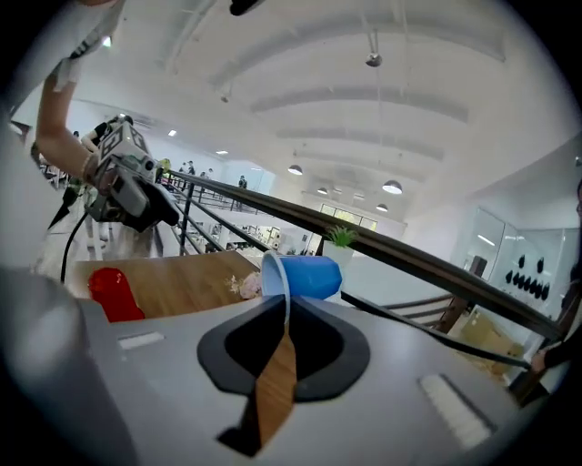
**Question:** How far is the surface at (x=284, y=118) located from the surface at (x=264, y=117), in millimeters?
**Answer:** about 723 mm

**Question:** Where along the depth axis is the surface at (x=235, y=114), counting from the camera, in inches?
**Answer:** about 138.8 in

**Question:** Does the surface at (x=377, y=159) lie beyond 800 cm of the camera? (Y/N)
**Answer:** N

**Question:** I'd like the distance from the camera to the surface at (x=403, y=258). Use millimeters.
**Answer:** about 325 mm

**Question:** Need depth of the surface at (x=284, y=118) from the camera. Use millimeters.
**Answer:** about 3580 mm

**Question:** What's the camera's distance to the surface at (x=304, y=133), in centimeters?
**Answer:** about 391.8 cm

